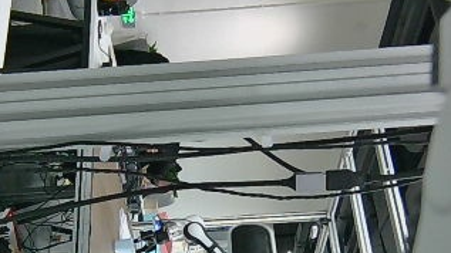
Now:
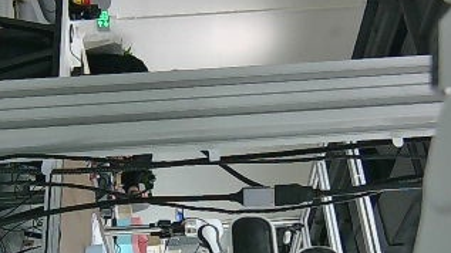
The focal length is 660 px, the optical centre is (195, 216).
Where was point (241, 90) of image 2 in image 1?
[292, 78]
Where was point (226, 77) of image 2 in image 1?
[278, 65]
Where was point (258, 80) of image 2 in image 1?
[309, 68]
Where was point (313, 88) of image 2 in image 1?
[363, 76]
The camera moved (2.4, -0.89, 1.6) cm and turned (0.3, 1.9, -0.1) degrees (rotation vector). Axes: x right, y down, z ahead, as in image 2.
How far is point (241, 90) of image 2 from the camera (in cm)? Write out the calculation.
In image 1: (292, 78)
Lens distortion: small
With the camera's turn undone = (292, 78) rotated by (-0.3, -1.9, 0.1) degrees = (270, 82)
Parallax in x = 270 − 241 = 29 px
Pixels from centre = 270 − 195 = 75 px
Depth = (focal length × move right − pixels from centre × move ahead) / parallax = (660 × 2.4 − 75 × 1.6) / 29 = (1584 − 120) / 29 = 1464 / 29 = 50.5 cm
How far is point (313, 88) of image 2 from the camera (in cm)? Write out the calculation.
In image 1: (363, 76)
Lens distortion: small
With the camera's turn undone = (363, 76) rotated by (-0.3, -1.9, 0.1) degrees = (340, 81)
Parallax in x = 340 − 313 = 27 px
Pixels from centre = 340 − 195 = 145 px
Depth = (focal length × move right − pixels from centre × move ahead) / parallax = (660 × 2.4 − 145 × 1.6) / 27 = (1584 − 232) / 27 = 1352 / 27 = 50.1 cm
